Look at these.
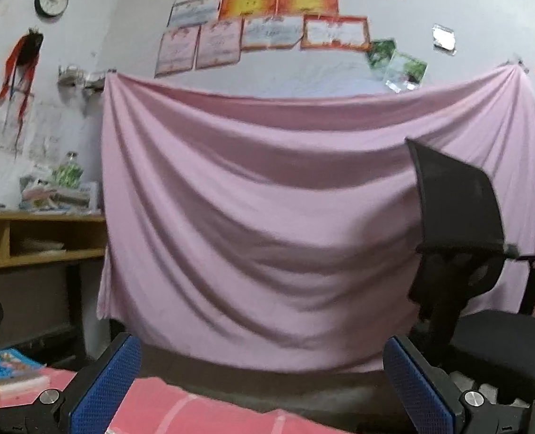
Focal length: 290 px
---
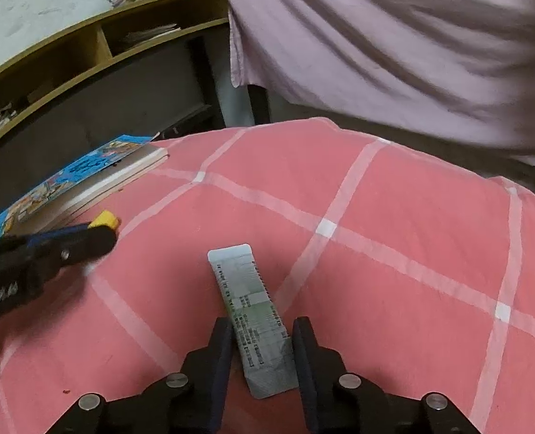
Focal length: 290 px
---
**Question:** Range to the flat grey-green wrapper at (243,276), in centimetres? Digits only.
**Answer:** 13.5

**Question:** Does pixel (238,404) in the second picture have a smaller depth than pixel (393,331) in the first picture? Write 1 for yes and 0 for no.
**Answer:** 1

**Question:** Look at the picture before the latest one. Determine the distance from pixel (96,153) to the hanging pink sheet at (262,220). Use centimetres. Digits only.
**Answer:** 86.0

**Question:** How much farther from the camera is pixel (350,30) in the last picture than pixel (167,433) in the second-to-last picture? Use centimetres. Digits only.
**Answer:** 47.7

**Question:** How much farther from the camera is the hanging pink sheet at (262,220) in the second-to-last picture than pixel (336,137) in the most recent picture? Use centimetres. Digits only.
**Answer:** 73.5

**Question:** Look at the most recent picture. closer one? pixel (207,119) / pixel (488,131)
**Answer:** pixel (488,131)

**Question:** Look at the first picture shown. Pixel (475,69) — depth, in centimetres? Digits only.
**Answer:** 88.9

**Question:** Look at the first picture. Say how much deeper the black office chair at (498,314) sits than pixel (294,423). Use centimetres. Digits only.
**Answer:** 39.4

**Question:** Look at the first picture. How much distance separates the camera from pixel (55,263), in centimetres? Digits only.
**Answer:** 77.3

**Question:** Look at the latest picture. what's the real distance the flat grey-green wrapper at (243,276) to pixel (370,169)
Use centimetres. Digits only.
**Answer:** 10.1

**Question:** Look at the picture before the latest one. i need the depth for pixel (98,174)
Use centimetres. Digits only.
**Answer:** 112.4

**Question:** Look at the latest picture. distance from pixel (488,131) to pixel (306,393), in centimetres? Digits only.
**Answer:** 86.9

